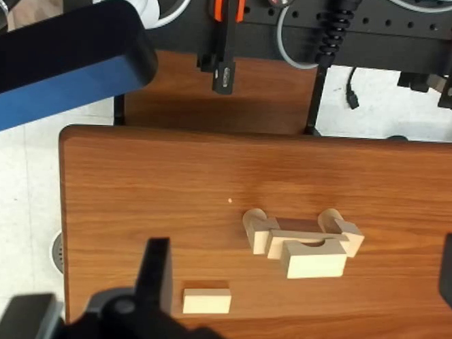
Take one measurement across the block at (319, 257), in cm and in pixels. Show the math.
Physical size: about 7.2 cm
Opposite edges: (282, 259), (346, 257)
Apparent size = sqrt((346 - 282)^2 + (259 - 257)^2) = 64 px
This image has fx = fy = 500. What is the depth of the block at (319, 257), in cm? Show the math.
Distance = focal length * physical size / apparent size = 500 * 7.2 / 64 = 56.2 cm
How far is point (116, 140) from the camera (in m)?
0.546
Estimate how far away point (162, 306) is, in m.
0.126
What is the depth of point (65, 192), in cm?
57.0
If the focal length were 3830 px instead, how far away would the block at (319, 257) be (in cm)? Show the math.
Distance = focal length * physical size / apparent size = 3830 * 7.2 / 64 = 430.9 cm
